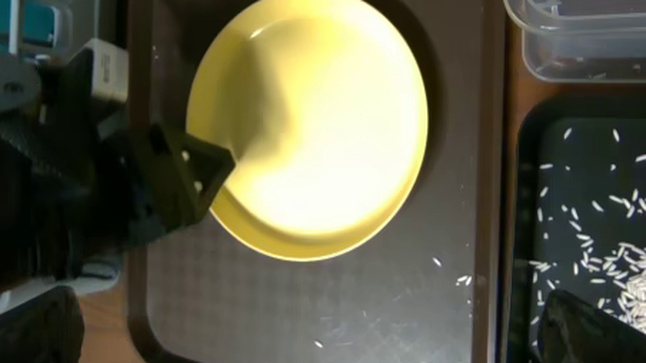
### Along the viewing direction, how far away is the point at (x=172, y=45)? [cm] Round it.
38

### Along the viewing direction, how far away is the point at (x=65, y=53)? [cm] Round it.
36

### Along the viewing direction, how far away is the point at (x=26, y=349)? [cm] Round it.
8

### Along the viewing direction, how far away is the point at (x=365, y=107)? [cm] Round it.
31

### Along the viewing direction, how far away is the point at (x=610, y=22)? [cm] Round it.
19

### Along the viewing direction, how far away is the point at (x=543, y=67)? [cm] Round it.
26

